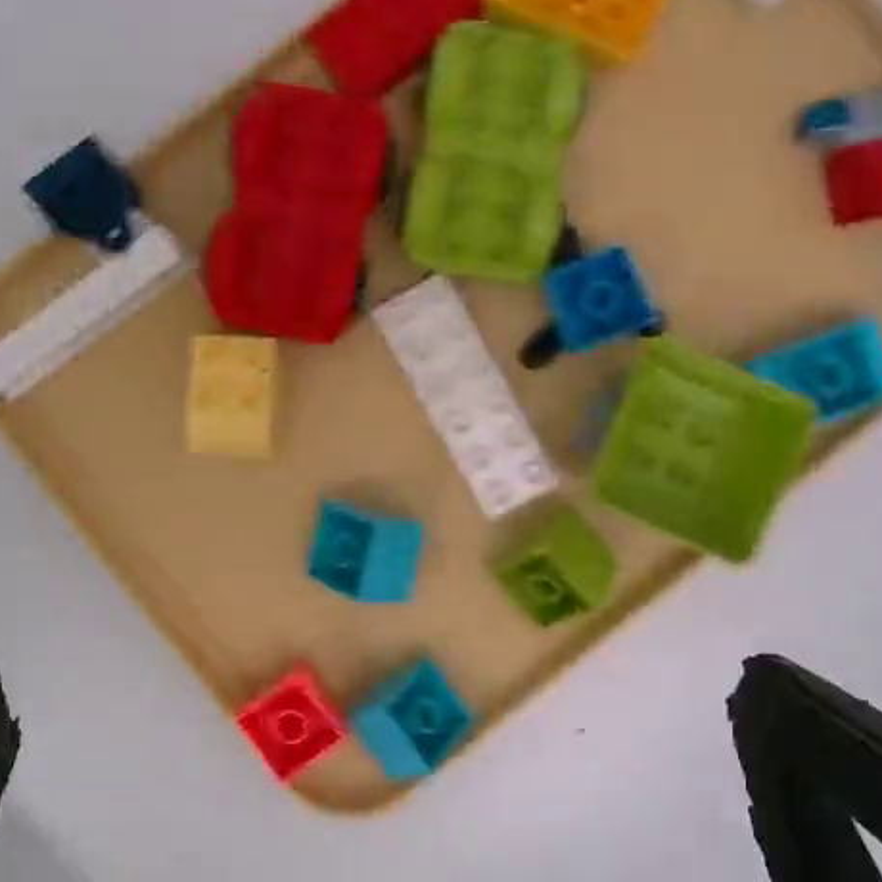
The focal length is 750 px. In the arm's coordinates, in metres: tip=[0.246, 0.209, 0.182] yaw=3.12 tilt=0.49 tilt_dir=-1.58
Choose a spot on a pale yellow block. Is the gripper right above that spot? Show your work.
Pale yellow block: pixel (234, 395)
Where the gripper would land: (378, 539)
Gap right in the picture: about -0.055 m
Gap up in the picture: about 0.055 m
Picture right, in the arm's axes = (cos(yaw), sin(yaw)) = (cos(3.12), sin(3.12)) = (-1.000, 0.022)
Picture up, in the arm's axes = (-sin(yaw), cos(yaw)) = (-0.022, -1.000)
Move = gap right * picture right + gap up * picture up = -0.055 * (-1.000, 0.022) + 0.055 * (-0.022, -1.000) = (0.054, -0.056) m
Target = tip + move = (0.246, 0.209) + (0.054, -0.056) = (0.300, 0.153) m
Distance to move = sqrt(0.054^2 + (-0.056)^2) = 0.078 m
Lined up (within 0.02 m)? 0.078 >= 0.02, so no
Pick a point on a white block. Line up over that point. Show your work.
White block: pixel (68, 317)
Where the gripper would land: (378, 539)
Gap right in the picture: about -0.111 m
Gap up in the picture: about 0.082 m
Picture right, in the arm's axes = (cos(yaw), sin(yaw)) = (cos(3.12), sin(3.12)) = (-1.000, 0.022)
Picture up, in the arm's axes = (-sin(yaw), cos(yaw)) = (-0.022, -1.000)
Move = gap right * picture right + gap up * picture up = -0.111 * (-1.000, 0.022) + 0.082 * (-0.022, -1.000) = (0.109, -0.084) m
Target = tip + move = (0.246, 0.209) + (0.109, -0.084) = (0.355, 0.125) m
Distance to move = sqrt(0.109^2 + (-0.084)^2) = 0.138 m
Already lined up (within 0.02 m)? 0.138 >= 0.02, so no
